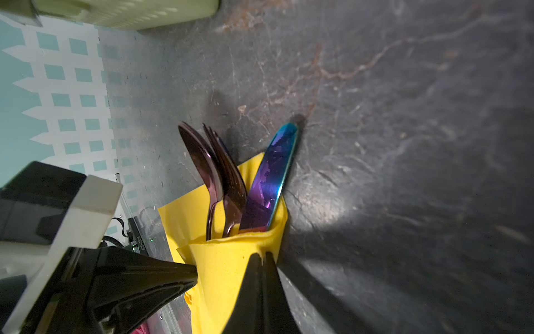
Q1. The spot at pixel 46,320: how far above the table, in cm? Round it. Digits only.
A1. 10

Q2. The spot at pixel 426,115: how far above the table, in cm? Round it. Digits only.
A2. 0

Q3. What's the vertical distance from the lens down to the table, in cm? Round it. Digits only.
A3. 6

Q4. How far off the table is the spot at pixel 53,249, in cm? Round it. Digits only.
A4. 8

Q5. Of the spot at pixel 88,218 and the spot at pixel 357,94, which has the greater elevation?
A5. spot at pixel 88,218

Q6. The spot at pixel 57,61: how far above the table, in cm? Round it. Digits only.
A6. 7

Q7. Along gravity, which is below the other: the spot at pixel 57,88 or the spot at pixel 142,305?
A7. spot at pixel 142,305

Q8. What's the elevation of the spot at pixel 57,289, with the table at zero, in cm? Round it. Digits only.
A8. 9

